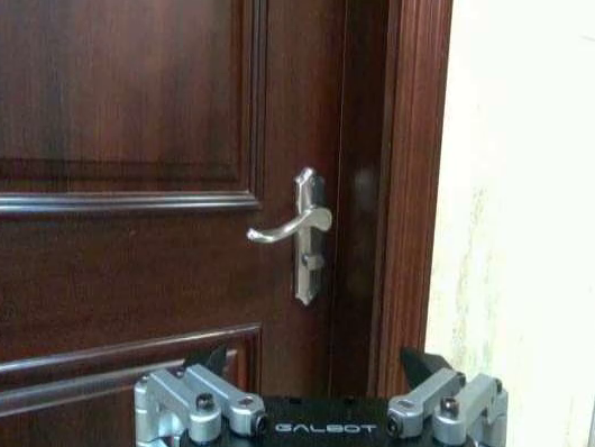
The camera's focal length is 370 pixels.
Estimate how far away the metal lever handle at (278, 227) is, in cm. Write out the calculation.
True size ≈ 12.0 cm
Opposite edges: (247, 235), (331, 216)
Apparent size = √((331 − 247)² + (235 − 216)²) = 86 px
Distance from the camera = focal length × true size ÷ apparent size = 370 × 12.0 ÷ 86 = 51.6 cm
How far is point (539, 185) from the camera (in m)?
0.607
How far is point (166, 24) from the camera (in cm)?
44.2
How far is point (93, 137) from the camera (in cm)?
42.6
